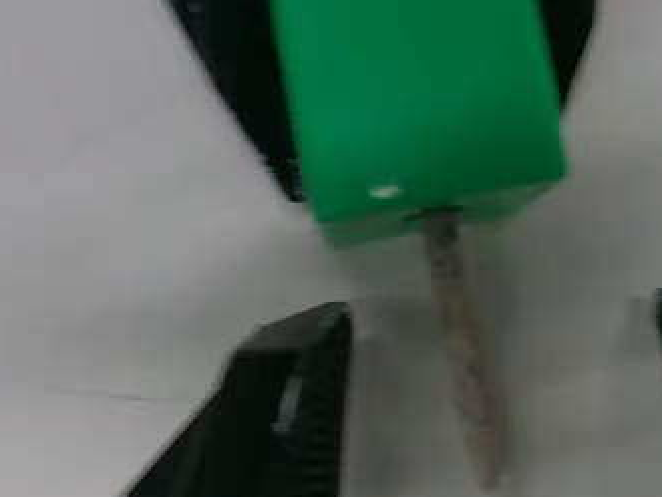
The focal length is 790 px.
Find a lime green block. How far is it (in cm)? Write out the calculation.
Pixel: (423, 97)
Endpoints: (290, 106), (550, 60)
Span in pixels = sqrt((550 - 290)^2 + (106 - 60)^2) = 264 px
Physical span ≈ 2.7 cm
Distance = focal length * physical span / span in pixels = 790 * 2.7 / 264 = 8.1 cm
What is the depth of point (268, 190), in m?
0.106
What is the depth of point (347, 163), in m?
0.080
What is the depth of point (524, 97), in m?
0.082
